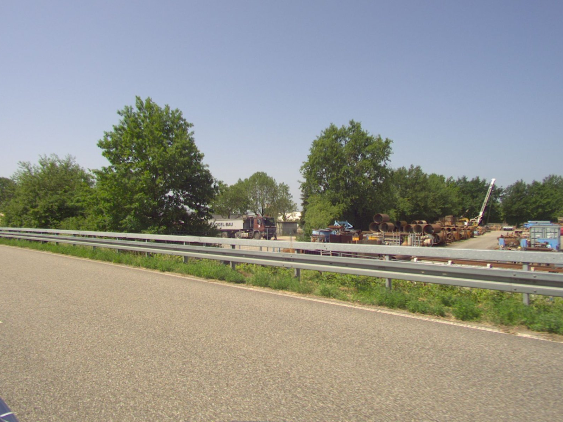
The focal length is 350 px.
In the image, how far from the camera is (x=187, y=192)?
67.0ft

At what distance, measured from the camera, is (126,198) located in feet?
55.5

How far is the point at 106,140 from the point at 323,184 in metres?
36.7

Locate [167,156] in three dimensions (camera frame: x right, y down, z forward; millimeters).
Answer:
(-5362, -2510, 16203)

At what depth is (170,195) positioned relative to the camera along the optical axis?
19.8 metres

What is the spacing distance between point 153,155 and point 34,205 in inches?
500

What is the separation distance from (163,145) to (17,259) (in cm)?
811

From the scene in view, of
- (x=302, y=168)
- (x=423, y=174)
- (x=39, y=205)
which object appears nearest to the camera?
(x=39, y=205)

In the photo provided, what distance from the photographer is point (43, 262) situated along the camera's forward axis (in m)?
10.5

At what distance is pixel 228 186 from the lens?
63.4 ft

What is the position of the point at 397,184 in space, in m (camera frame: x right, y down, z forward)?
(22.54, -5.02, 70.56)

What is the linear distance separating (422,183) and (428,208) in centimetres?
446

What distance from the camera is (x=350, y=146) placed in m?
45.9

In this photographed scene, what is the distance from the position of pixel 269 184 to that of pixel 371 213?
21.3 m

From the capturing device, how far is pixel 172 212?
1878 cm

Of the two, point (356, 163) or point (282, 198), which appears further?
point (282, 198)

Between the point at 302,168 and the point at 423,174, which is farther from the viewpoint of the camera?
the point at 423,174

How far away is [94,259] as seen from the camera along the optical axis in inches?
444

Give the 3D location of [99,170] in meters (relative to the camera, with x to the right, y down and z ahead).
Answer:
(-9.80, -2.14, 18.21)

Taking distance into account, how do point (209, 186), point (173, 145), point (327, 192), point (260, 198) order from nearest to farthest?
point (173, 145)
point (209, 186)
point (327, 192)
point (260, 198)

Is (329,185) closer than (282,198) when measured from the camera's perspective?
Yes

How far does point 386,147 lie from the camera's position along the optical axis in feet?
153

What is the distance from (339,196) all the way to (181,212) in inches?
1163
